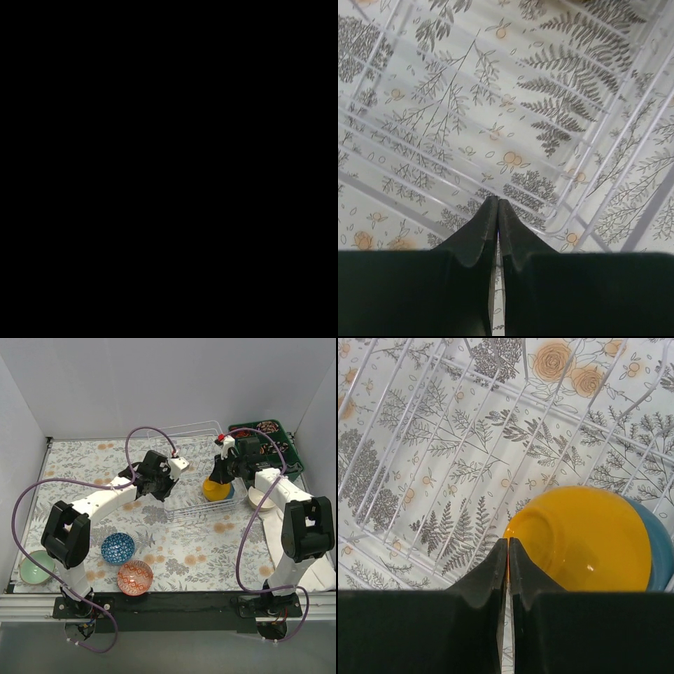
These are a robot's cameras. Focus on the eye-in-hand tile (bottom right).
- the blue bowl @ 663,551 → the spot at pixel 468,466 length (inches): 8
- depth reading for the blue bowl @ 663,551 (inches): 7
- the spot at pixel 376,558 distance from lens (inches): 12
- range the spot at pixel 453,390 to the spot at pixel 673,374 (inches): 8
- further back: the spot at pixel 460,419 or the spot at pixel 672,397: spot at pixel 460,419
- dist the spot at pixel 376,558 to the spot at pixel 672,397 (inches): 13
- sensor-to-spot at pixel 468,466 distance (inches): 11
